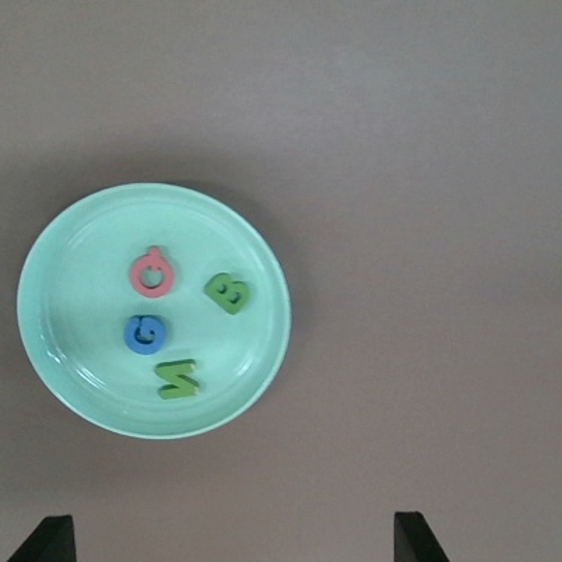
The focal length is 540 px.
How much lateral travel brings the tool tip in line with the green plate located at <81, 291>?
13.0cm to the left
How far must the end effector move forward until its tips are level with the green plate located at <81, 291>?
25.5cm
